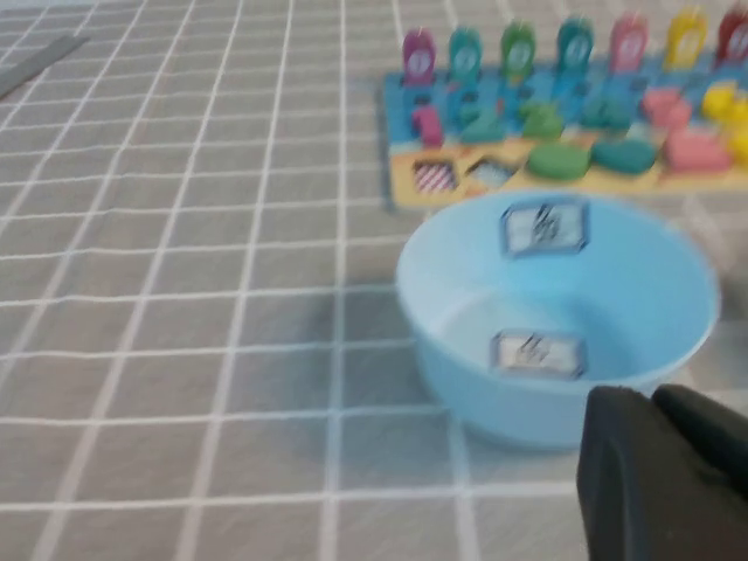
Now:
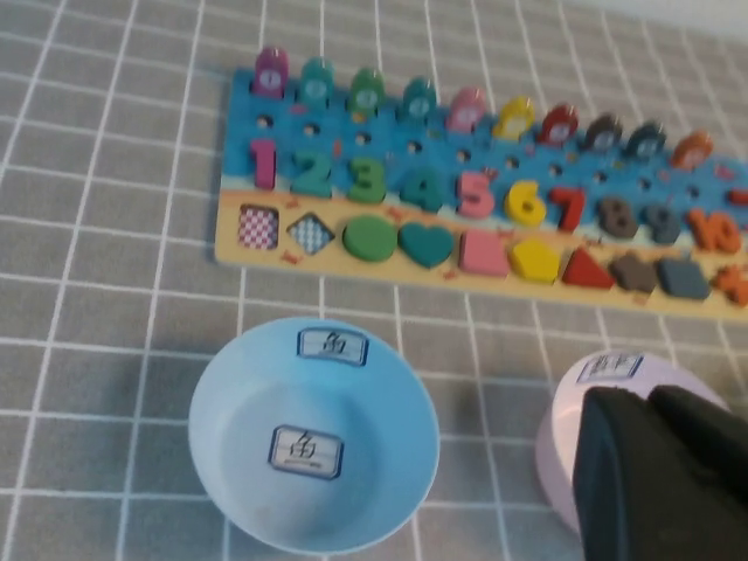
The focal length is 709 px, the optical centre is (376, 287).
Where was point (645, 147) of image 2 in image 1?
out of view
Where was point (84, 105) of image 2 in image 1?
[253, 126]
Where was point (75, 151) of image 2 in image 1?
[249, 156]
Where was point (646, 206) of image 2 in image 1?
out of view
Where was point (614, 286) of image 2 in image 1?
out of view
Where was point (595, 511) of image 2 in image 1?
on the gripper
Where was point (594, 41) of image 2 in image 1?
out of view
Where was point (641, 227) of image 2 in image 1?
out of view
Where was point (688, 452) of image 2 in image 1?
on the gripper
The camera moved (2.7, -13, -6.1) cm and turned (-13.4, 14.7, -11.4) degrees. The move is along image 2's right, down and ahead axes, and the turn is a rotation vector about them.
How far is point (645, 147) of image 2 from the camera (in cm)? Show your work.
In image 1: out of view, so can't triangulate
Estimated depth: about 62.3 cm
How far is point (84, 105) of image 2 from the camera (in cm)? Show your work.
In image 1: (253, 126)
Lens distortion: small
Corrected for the turn = (253, 126) rotated by (13.4, -14.7, 11.4) degrees = (91, -130)
Shift in y = -130 - 105 = -235 px
Pixels from centre = -130 - 287 = -417 px
Depth = (focal length * move down - pixels from centre * move ahead) / shift = (709 * (-13) - (-417) * (-6.1)) / (-235) = (-9217 - 2543.7) / (-235) = -11760.7 / (-235) = 50.0 cm
